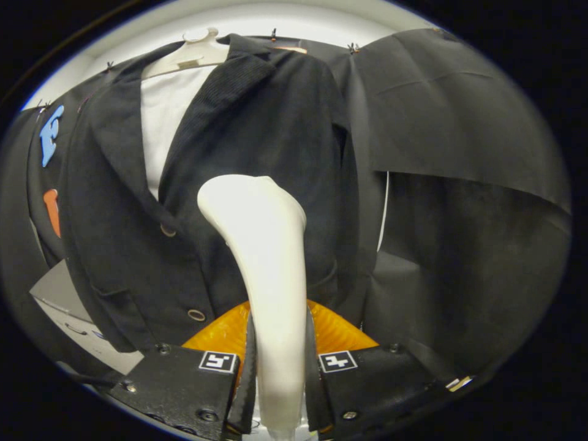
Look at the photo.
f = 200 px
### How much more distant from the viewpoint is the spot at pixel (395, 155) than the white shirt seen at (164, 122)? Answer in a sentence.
The additional distance from the camera to the spot at pixel (395, 155), beyond the white shirt seen at (164, 122), is 41.7 centimeters.

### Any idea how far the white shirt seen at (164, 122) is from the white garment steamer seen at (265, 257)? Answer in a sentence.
Between the white shirt seen at (164, 122) and the white garment steamer seen at (265, 257), the distance is 19.7 centimeters.

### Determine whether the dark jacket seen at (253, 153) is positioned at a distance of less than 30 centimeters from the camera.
Yes

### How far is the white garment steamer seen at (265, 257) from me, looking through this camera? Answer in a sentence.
As far as I can tell, the white garment steamer seen at (265, 257) is 11.6 centimeters from the camera.

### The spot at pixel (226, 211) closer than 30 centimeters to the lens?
Yes

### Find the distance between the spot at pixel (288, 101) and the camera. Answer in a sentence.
From the lens, the spot at pixel (288, 101) is about 17.4 centimeters away.

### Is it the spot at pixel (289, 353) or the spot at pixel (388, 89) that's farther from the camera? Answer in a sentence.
Ranking the spot at pixel (289, 353) and the spot at pixel (388, 89) by depth, the farther comes out as the spot at pixel (388, 89).

